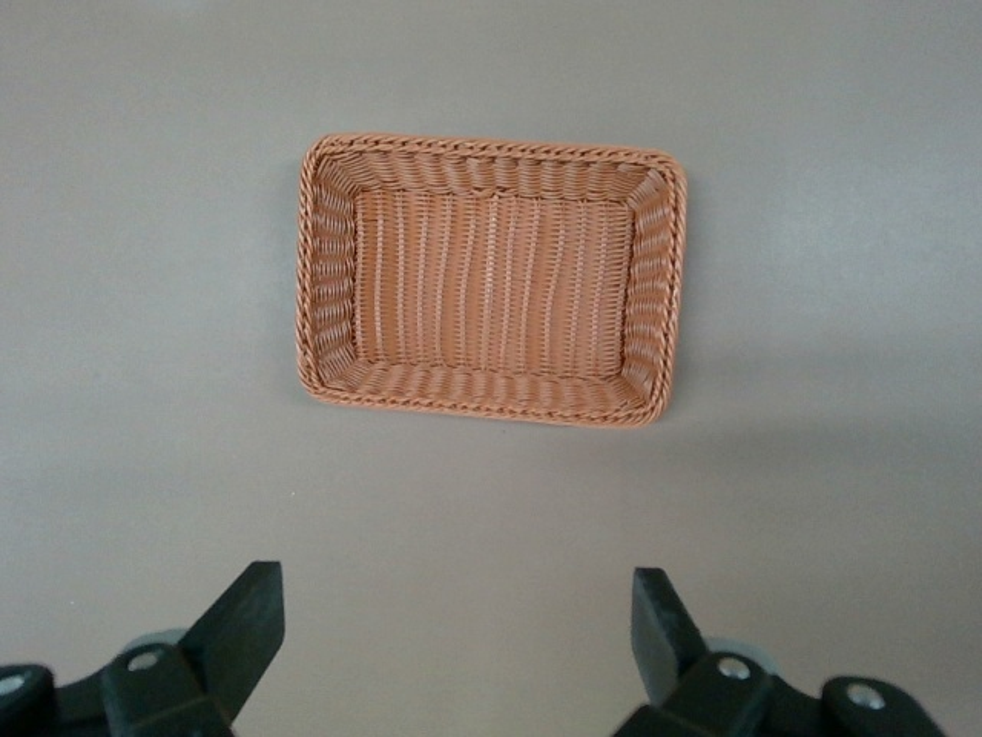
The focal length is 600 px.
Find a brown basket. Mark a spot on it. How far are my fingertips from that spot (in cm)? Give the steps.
Where the fingertips would meet: at (458, 600), depth ≈ 16.4 cm
Brown basket: at (482, 277), depth ≈ 58.9 cm
Ahead = object depth − fingertip depth = 58.9 − 16.4 = 42.5 cm
Right of the fingertips ≈ -0.3 cm
Down from the fingertips ≈ -15.9 cm
Total distance = √(ahead² + right² + down²) = √(42.5² + (-0.3)² + (-15.9)²) = 45.4 cm
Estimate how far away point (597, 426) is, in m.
0.543
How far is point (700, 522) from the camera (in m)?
0.601
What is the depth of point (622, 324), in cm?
58.3
